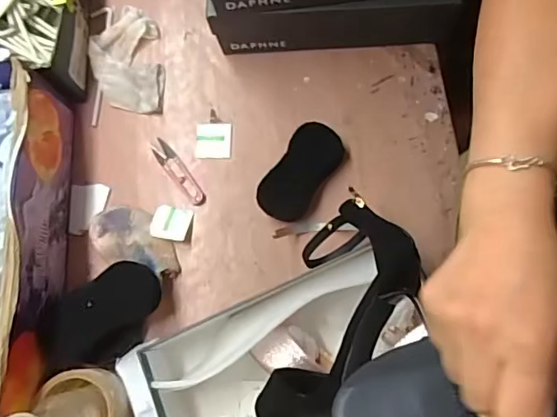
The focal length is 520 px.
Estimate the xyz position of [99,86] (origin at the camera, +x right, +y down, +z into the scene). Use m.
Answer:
(-0.236, -0.162, 0.691)

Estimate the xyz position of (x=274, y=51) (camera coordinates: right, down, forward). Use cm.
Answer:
(-0.5, -21.1, 68.7)

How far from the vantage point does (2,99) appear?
23.43 inches

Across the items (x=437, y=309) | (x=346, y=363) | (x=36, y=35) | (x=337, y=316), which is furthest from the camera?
(x=36, y=35)

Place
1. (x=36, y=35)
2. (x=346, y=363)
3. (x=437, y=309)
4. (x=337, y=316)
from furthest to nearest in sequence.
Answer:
(x=36, y=35) → (x=337, y=316) → (x=346, y=363) → (x=437, y=309)

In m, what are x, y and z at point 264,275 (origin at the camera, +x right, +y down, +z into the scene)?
(-0.016, 0.080, 0.641)

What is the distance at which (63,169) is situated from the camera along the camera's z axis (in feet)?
2.137

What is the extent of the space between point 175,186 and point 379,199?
25.6 centimetres

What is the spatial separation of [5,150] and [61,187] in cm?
7.8

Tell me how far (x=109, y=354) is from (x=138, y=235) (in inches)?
5.32

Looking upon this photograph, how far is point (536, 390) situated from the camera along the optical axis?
0.868 ft

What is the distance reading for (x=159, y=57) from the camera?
698mm

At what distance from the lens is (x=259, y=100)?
67.9 cm

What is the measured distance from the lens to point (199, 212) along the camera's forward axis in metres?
0.657

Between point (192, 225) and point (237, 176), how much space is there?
8.3 centimetres

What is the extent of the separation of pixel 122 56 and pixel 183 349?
1.262 ft

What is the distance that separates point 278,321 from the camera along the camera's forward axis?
52.7 centimetres

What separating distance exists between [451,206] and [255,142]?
0.256 meters

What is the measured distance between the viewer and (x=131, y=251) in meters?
0.632

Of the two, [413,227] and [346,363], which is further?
[413,227]

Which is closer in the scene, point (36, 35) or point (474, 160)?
point (474, 160)

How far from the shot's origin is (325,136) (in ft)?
2.091

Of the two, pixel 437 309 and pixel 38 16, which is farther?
pixel 38 16
